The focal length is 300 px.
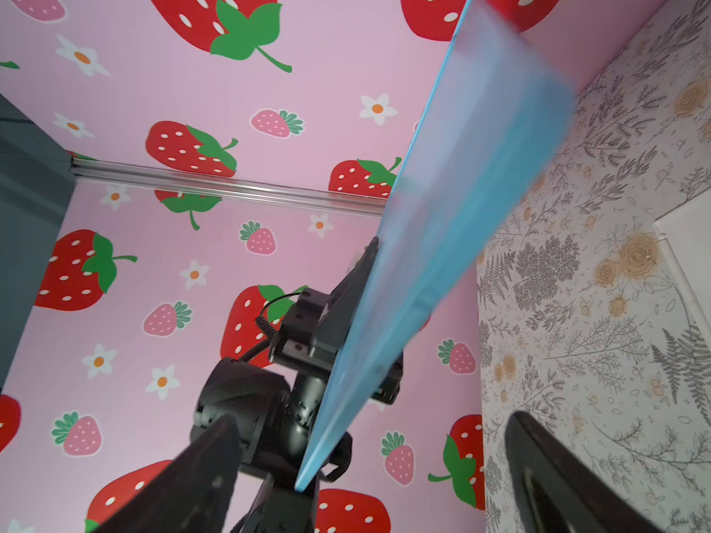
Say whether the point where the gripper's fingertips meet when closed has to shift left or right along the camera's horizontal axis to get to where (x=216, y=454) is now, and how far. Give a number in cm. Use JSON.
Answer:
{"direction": "left", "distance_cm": 4.4}

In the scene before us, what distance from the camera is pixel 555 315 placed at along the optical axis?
0.427 m

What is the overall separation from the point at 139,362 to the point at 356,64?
28.58 inches

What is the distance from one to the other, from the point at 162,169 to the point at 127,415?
537 millimetres

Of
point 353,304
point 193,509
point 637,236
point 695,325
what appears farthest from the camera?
point 637,236

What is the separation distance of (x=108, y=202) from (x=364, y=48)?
74.1 centimetres

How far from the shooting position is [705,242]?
24.0cm

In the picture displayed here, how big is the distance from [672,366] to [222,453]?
0.381 metres

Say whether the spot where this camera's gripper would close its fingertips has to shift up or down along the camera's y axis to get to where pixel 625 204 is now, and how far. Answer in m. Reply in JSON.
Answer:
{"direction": "up", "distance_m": 0.115}

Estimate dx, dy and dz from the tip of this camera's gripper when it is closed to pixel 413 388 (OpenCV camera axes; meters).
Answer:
(0.135, 0.222, 0.616)

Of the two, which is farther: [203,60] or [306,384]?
[203,60]

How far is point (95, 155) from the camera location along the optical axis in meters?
0.770

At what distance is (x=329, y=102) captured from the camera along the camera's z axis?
20.92 inches

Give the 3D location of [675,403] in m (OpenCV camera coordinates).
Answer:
(0.297, 0.118, 0.260)

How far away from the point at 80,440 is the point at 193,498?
2.715ft

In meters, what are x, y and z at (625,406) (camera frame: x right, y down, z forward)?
(0.294, 0.142, 0.308)

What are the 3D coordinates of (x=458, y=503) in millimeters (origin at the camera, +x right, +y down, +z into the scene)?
(231, 489, 654)

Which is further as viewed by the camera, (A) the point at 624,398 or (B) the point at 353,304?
(A) the point at 624,398

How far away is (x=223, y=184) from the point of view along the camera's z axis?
2.605 feet

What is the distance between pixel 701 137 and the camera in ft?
0.811

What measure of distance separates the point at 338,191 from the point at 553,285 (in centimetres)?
52.4

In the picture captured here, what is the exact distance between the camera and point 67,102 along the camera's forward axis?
2.033 ft

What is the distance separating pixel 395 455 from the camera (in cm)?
67.6

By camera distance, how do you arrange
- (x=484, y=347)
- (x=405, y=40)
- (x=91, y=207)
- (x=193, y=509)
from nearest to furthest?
(x=193, y=509)
(x=405, y=40)
(x=484, y=347)
(x=91, y=207)

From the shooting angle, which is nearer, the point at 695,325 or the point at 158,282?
the point at 695,325

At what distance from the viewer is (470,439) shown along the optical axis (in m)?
0.687

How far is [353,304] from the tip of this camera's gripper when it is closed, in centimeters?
12.0
